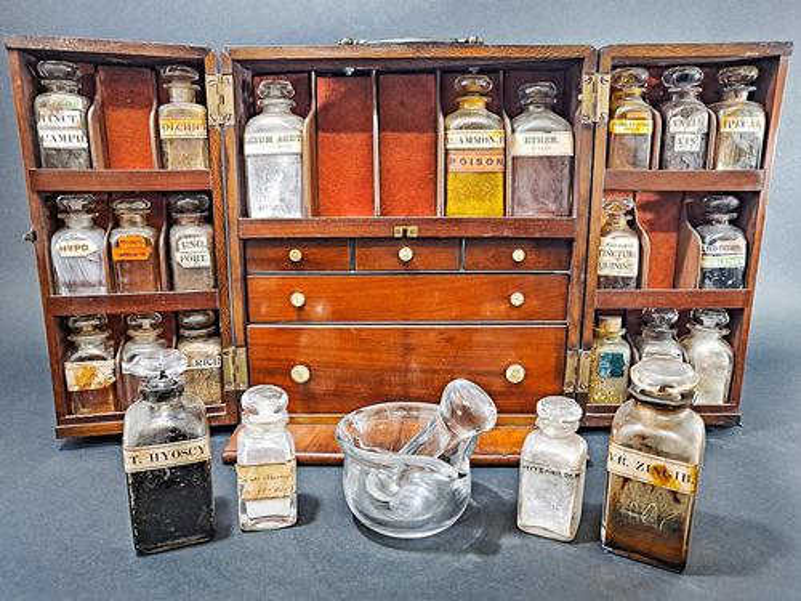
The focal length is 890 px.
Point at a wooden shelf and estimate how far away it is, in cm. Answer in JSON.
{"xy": [422, 223], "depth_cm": 63.8}
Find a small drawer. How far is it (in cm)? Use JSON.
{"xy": [407, 255], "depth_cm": 64.7}
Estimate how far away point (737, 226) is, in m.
0.675
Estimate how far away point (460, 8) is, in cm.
82.6
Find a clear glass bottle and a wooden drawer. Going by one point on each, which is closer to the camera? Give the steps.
Clear glass bottle: pixel (654, 467), depth ≈ 50.5 cm
Wooden drawer: pixel (406, 364), depth ≈ 66.6 cm
Comparison: 50.5 < 66.6
Closer: clear glass bottle
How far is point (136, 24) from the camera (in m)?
0.823
